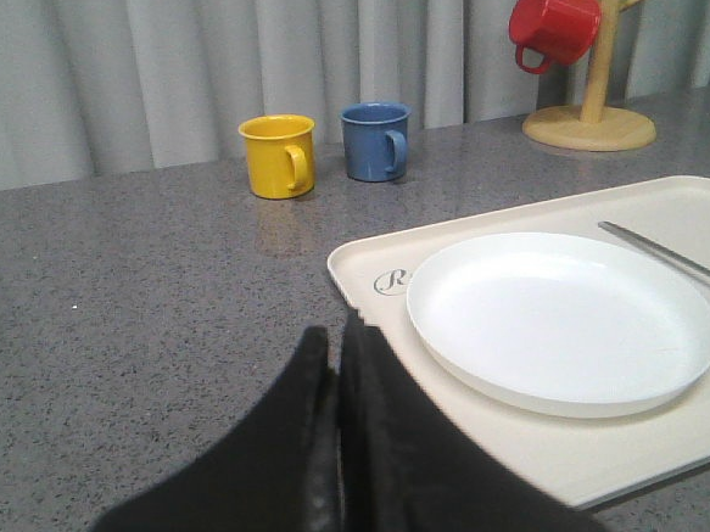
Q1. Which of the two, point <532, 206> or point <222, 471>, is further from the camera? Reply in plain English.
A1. Of point <532, 206> and point <222, 471>, the one with the larger depth is point <532, 206>.

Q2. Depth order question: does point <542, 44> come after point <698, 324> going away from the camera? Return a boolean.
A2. true

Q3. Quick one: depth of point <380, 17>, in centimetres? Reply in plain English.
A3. The distance from the camera to point <380, 17> is 68.8 cm.

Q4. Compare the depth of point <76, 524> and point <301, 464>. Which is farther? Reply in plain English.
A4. Of point <76, 524> and point <301, 464>, the one farther from the camera is point <76, 524>.

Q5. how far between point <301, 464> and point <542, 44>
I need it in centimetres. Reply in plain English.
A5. A string stretched from point <301, 464> to point <542, 44> would measure 65.9 cm.

